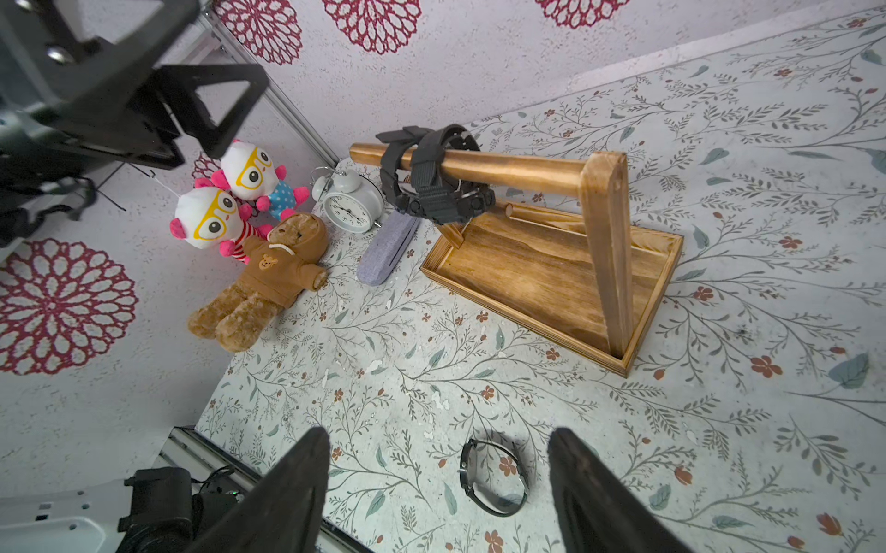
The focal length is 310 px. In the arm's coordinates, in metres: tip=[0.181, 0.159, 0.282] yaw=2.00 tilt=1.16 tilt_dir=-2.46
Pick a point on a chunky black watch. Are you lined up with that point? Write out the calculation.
Chunky black watch: pixel (447, 200)
Where the gripper would land if lowered straight down: (583, 492)
Error right in the image ≈ -0.019 m
Error up in the image ≈ 0.154 m
Image right, in the arm's axes = (cos(yaw), sin(yaw)) = (cos(2.00), sin(2.00)) = (-0.416, 0.909)
Image up, in the arm's axes = (-sin(yaw), cos(yaw)) = (-0.909, -0.416)
Move = error right × image right + error up × image up = -0.019 × (-0.416, 0.909) + 0.154 × (-0.909, -0.416) = (-0.132, -0.081) m
New position = tip + move = (0.181, 0.159) + (-0.132, -0.081) = (0.049, 0.078) m
Length of the move = √((-0.132)² + (-0.081)²) = 0.155 m
Lined up (within 0.02 m)? 0.155 ≥ 0.02, so no
